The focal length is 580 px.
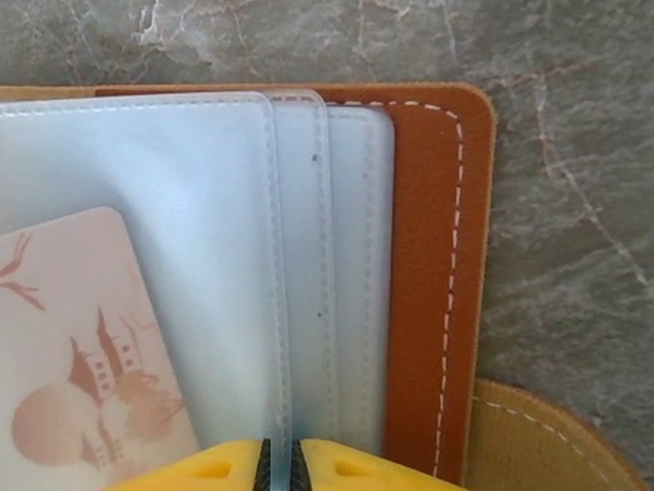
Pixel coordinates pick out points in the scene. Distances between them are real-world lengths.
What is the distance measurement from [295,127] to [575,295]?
43mm

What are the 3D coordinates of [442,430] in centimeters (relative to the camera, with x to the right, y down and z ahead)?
(1.6, 2.7, 8.5)

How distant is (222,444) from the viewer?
8.5 centimetres

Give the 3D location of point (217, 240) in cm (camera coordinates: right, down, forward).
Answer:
(-1.6, -0.1, 8.4)

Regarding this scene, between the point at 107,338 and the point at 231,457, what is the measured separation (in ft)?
0.086

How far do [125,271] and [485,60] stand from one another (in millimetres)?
59

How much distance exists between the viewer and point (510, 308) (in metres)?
0.083

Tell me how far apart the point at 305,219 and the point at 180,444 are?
42 millimetres

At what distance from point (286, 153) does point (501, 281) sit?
0.034 meters

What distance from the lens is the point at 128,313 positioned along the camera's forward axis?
8.7 cm

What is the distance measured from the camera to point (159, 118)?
0.080 meters

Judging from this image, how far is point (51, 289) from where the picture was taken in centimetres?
8.5

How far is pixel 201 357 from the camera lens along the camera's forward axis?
3.50 inches

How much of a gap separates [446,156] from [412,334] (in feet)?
0.082

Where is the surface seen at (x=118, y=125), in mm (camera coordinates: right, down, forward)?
(-30, -17, 82)

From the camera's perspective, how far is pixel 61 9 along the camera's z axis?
0.092m

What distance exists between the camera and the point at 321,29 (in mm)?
80

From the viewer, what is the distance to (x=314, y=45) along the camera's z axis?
0.081 metres
